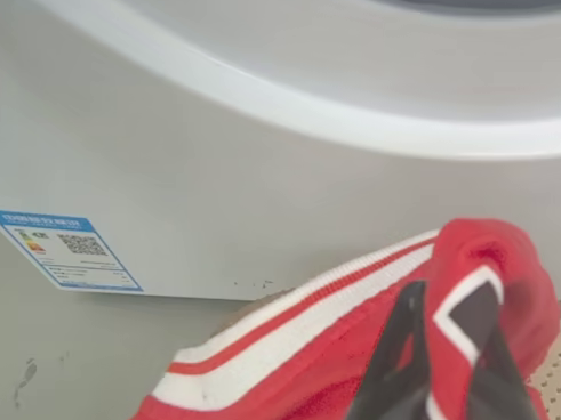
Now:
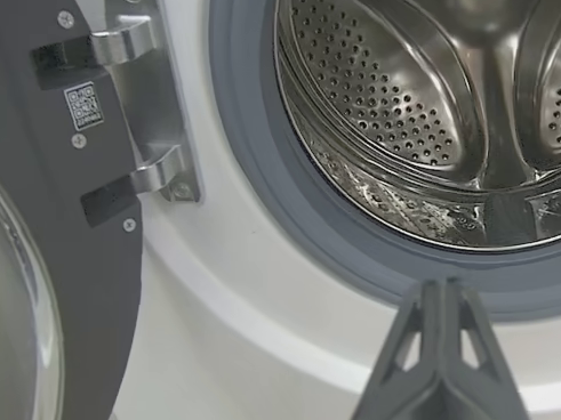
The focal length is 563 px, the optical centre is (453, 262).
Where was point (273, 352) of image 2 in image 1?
[119, 50]
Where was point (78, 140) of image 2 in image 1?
out of view
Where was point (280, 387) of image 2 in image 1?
[147, 111]
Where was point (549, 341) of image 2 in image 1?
[559, 47]
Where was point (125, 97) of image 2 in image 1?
out of view
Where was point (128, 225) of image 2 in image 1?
out of view
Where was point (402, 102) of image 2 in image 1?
out of view
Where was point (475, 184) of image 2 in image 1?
out of view
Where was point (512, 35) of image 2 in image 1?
out of view
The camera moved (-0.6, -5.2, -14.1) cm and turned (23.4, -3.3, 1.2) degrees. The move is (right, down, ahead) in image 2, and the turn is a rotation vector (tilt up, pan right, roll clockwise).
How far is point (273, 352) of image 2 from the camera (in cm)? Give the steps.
In image 1: (119, 50)
Lens distortion: too large to triangulate
Estimated depth: about 42.9 cm
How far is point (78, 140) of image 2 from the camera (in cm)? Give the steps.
In image 1: out of view, so can't triangulate
Estimated depth: about 28.1 cm
